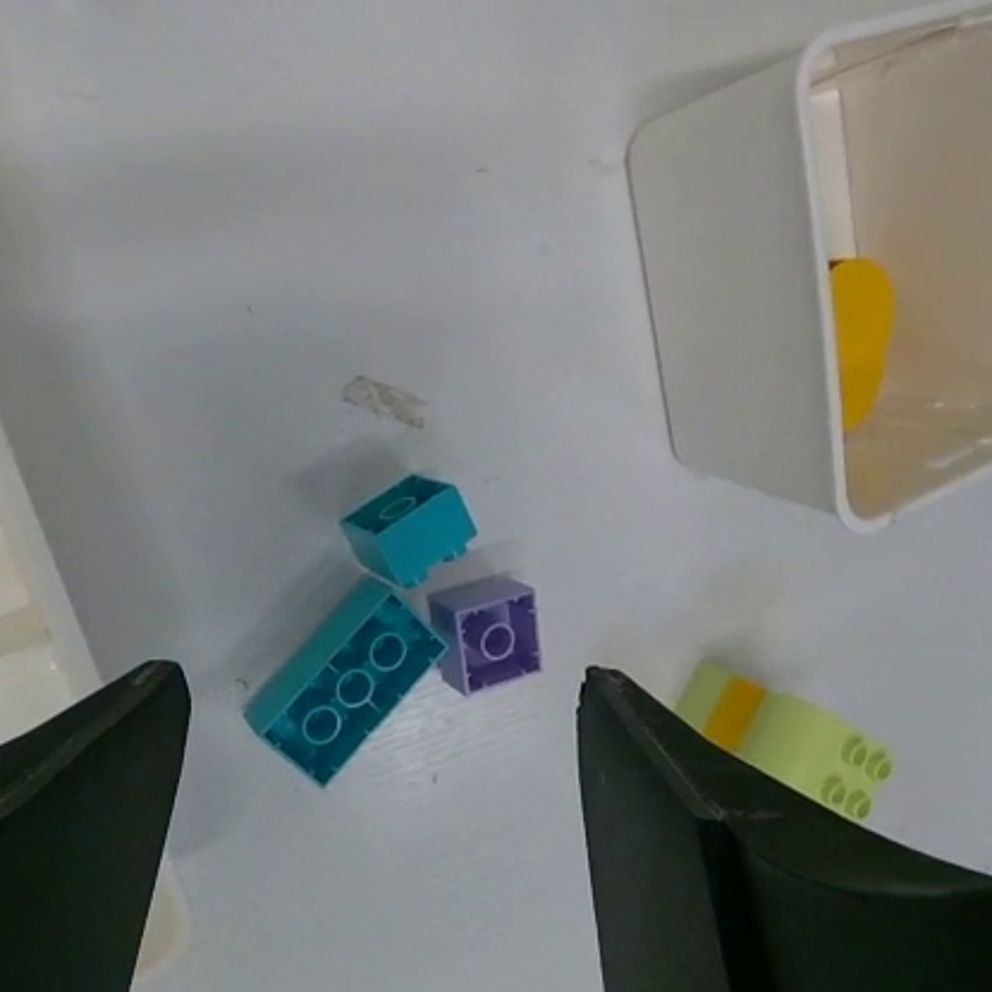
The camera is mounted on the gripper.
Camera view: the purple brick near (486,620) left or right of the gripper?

Right.

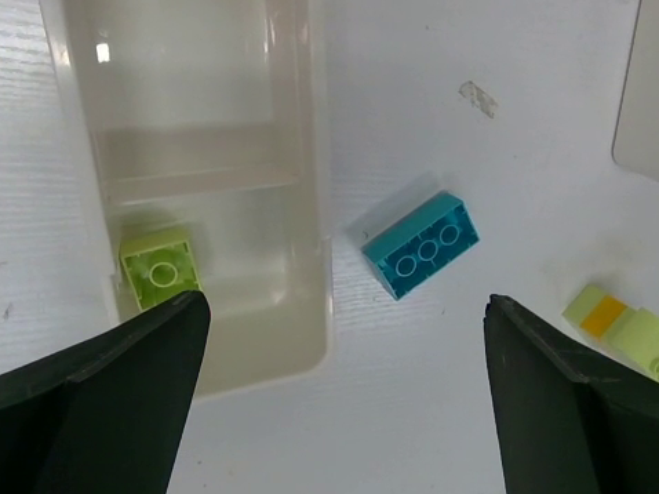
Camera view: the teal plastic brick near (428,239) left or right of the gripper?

Right.

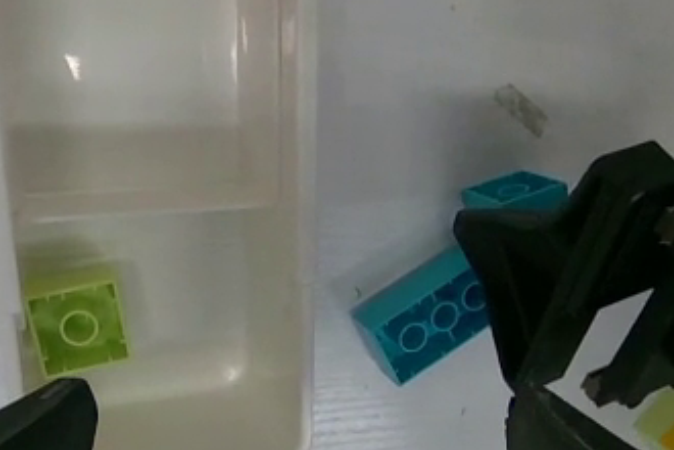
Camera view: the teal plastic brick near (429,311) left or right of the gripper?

Right.

